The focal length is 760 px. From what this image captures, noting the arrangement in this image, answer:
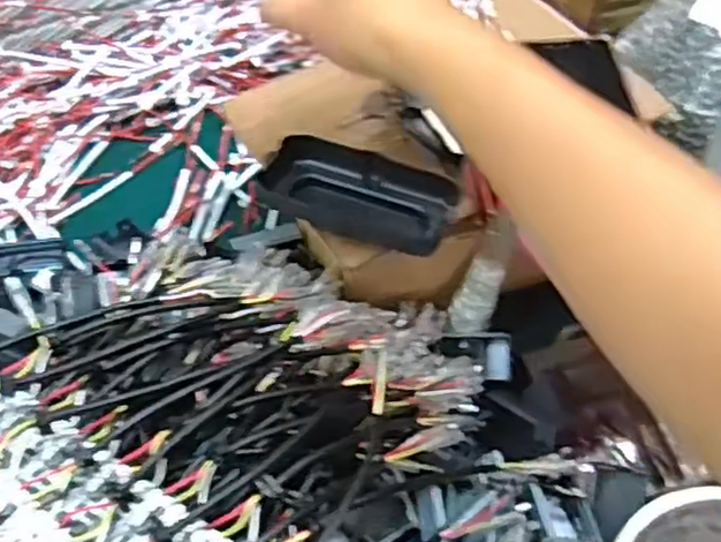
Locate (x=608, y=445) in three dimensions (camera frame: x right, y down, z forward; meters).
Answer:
(0.145, 0.102, 0.442)

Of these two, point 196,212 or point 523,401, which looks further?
point 196,212

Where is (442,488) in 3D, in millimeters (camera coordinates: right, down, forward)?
(44, 117, 408)

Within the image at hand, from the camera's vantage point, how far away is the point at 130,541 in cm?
29.2

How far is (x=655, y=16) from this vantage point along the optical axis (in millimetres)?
581

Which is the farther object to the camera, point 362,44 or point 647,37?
point 647,37

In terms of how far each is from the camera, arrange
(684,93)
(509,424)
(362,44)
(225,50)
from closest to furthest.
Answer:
(362,44)
(509,424)
(684,93)
(225,50)

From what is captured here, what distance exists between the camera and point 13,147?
604 millimetres

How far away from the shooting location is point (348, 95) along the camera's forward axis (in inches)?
19.79

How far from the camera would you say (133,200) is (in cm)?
58.9

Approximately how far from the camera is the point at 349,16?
0.354 metres

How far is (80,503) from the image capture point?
300 mm

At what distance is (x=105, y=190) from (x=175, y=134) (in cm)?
7.5

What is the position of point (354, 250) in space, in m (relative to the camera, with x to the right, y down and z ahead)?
(-0.004, -0.011, 0.422)

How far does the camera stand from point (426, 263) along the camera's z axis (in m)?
0.451

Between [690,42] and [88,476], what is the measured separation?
1.635 feet

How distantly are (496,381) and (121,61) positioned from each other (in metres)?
0.418

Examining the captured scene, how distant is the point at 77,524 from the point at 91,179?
1.190 feet

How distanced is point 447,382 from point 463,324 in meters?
0.069

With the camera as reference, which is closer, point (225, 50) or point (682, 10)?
point (682, 10)

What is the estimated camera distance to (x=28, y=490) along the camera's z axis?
297mm

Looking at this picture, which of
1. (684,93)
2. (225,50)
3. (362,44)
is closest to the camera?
(362,44)

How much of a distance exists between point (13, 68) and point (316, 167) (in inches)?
13.68
